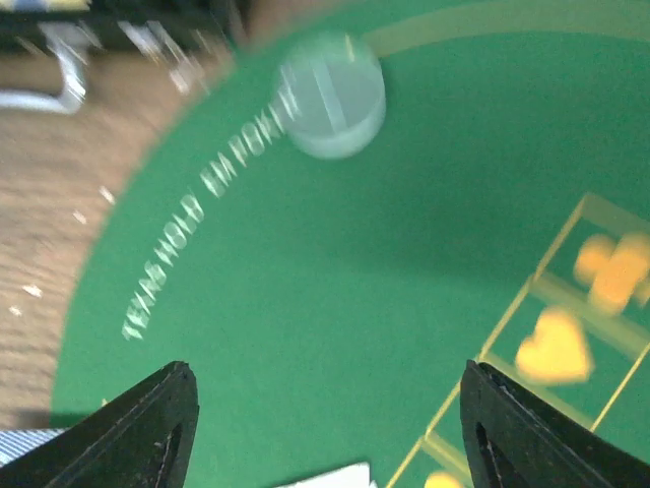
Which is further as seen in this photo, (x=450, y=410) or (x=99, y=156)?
(x=99, y=156)

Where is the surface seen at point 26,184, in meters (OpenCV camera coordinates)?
(-0.195, -0.039, 0.258)

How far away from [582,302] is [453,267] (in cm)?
5.9

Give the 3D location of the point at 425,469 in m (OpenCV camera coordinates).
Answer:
(0.048, 0.105, 0.183)

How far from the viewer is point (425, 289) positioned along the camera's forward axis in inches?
7.69

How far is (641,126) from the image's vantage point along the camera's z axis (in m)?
0.186

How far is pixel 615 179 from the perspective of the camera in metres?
0.185

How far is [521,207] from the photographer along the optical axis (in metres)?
0.192

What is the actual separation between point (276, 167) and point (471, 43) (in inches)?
4.87

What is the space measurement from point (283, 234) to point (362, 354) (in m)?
0.075

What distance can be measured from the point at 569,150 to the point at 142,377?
252 millimetres

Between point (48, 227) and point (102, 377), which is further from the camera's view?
point (48, 227)

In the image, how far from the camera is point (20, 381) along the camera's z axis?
23.6 centimetres

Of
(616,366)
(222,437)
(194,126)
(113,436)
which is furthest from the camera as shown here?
(194,126)

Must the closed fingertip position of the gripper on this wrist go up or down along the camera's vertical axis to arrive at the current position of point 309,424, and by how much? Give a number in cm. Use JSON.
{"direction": "down", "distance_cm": 5.6}

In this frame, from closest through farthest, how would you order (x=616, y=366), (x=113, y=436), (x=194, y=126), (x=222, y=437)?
(x=113, y=436) → (x=616, y=366) → (x=222, y=437) → (x=194, y=126)

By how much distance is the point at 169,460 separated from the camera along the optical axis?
0.267 ft

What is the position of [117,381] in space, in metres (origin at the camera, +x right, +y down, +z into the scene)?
(-0.116, 0.078, 0.221)

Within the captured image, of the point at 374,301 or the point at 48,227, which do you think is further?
the point at 48,227

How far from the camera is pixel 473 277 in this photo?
0.191m

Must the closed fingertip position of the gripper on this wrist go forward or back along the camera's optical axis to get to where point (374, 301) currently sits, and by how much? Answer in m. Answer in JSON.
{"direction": "forward", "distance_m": 0.104}

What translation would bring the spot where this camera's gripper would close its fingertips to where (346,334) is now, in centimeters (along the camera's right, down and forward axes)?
(1.0, 1.1, 10.5)

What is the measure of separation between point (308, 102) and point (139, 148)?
111 millimetres

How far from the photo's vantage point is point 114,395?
220 mm

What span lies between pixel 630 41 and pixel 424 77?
0.325ft

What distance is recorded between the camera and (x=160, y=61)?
0.251 meters

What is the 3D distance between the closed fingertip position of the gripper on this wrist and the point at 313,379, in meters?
0.110
